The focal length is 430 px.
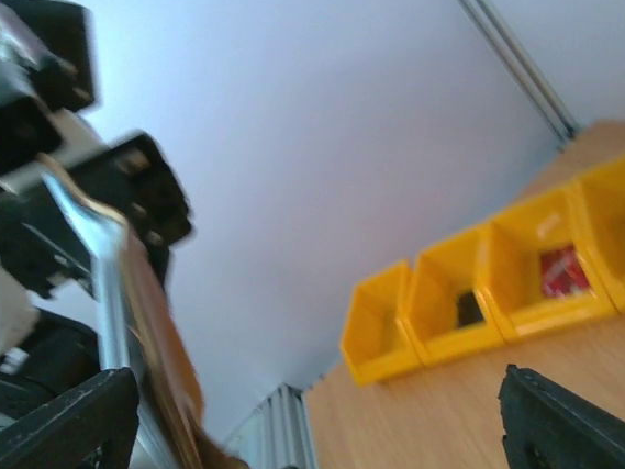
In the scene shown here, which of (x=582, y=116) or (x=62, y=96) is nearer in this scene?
(x=62, y=96)

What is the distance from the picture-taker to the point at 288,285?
811 mm

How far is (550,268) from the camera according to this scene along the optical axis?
561 millimetres

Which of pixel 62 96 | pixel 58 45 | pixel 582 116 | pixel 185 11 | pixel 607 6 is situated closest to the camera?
pixel 62 96

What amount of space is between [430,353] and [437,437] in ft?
0.345

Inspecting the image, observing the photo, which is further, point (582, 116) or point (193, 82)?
point (582, 116)

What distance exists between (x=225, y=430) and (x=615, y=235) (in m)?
0.769

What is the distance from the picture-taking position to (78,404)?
0.073 meters

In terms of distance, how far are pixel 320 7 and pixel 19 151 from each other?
1.993ft

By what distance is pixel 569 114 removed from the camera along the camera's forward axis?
767 millimetres

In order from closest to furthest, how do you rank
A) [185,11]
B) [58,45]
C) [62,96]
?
[62,96], [58,45], [185,11]

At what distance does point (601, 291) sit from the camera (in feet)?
1.414

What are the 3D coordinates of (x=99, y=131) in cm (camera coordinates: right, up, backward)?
(-34.1, 16.5, -69.0)

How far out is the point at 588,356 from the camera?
0.444m

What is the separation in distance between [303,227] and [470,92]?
14.92 inches

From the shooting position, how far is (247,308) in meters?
0.813

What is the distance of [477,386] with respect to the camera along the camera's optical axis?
1.713ft

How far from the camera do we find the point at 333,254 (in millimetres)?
806

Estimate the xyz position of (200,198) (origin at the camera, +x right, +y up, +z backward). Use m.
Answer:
(-0.192, 0.062, -0.743)

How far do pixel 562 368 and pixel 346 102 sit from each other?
19.89 inches

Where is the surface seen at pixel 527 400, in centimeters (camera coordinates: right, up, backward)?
(4.0, -3.1, -8.0)

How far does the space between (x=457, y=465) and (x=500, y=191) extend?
1.717 feet

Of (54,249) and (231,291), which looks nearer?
(54,249)
